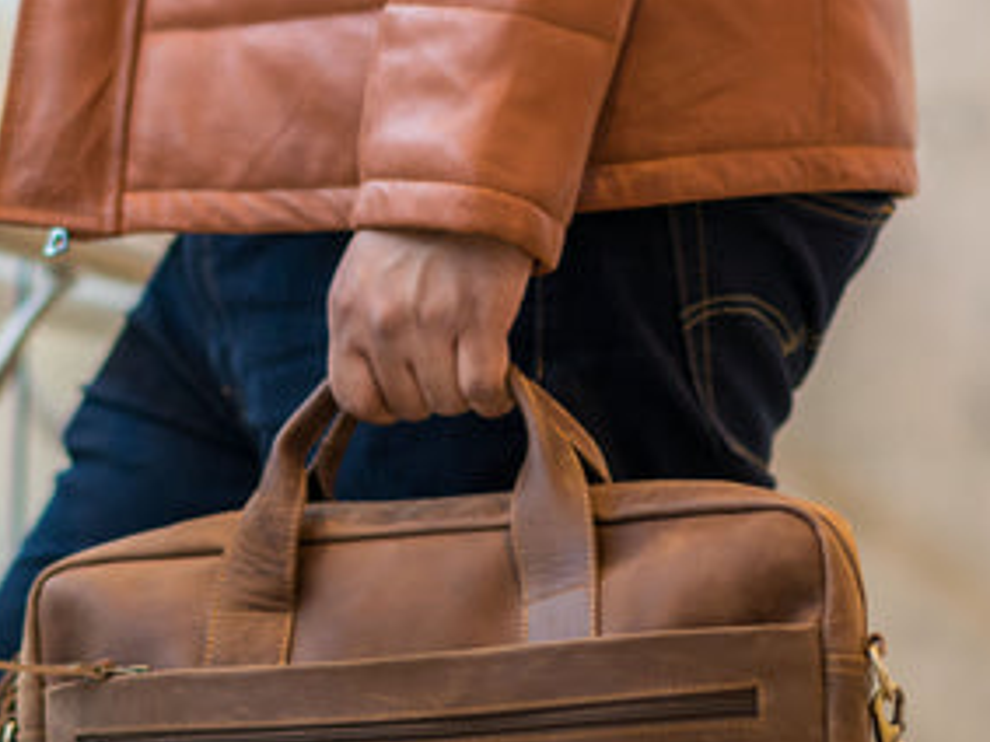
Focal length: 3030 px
Operator: What depth would a depth sensor at the camera report for point (799,722)? Answer in cm. No need to be exact. Spell it out.
Robot: One hundred twenty-seven centimetres
Operator: Estimate, in the real 3D scene, the distance from the bag handle @ (529,530) to point (613,229). Answer in cm. No need to be exact. Spell it out.
Robot: Sixteen centimetres
Operator: What is the true 3D distance from the jean pocket @ (764,302) to the bag zipper @ (355,736)? Answer in cm. No need to be exact. Spell it out.
Robot: Twenty-seven centimetres
Operator: Please tell me the depth of the bag zipper @ (355,736) as seen from the camera. Answer in cm. No need to be exact. Spell it out.
Robot: One hundred thirty-three centimetres
Operator: What depth does the camera see the jean pocket @ (764,302) at? Answer in cm. No need to be exact. Spell it out.
Robot: One hundred thirty-seven centimetres
Operator: I'm wondering how far point (799,722) is from point (351,596). Answer in cm. No need to be exact. Spell it out.
Robot: Twenty-one centimetres
